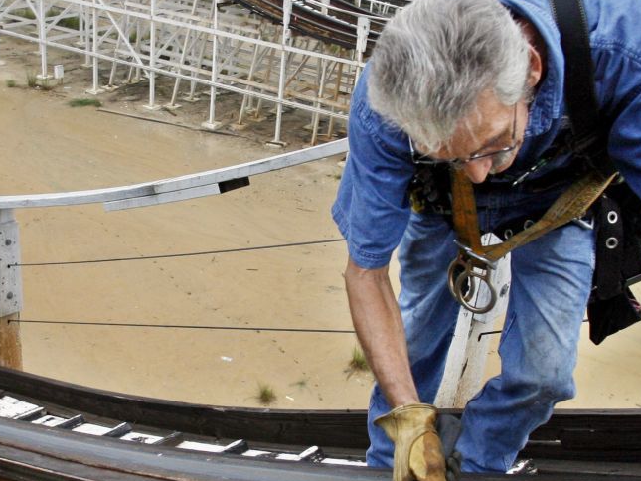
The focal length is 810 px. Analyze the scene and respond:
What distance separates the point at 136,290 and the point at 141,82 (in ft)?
19.4

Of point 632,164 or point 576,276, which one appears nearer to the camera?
point 632,164

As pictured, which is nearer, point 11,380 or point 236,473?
point 236,473

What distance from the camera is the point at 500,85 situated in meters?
1.24

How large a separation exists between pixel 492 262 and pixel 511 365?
0.24 m

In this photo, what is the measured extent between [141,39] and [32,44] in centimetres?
199

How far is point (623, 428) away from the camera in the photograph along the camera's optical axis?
1.77 m

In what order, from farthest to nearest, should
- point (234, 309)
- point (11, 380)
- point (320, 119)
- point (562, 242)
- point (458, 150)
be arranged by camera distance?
point (320, 119) → point (234, 309) → point (11, 380) → point (562, 242) → point (458, 150)

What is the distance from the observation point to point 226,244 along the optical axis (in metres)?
8.85

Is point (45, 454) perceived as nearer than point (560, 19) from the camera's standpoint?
No

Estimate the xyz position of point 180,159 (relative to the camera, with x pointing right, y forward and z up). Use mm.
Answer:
(-1833, 10472, 1044)

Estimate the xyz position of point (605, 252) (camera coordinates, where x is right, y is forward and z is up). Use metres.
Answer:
(0.58, 1.69, -0.03)

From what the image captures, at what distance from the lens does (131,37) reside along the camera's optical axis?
15360mm

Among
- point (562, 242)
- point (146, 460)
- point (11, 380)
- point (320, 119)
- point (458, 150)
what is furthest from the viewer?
point (320, 119)

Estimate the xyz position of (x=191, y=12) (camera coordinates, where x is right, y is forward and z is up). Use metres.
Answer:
(-2.04, 12.68, 3.56)

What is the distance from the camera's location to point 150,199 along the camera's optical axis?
2.69 meters

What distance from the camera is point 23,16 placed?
52.9ft

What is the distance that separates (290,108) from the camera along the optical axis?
12.2 m

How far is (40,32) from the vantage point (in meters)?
12.6

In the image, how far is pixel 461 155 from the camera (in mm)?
1313

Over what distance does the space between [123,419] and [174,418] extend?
0.67 feet

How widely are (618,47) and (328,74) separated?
12564 millimetres

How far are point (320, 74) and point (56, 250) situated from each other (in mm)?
4369
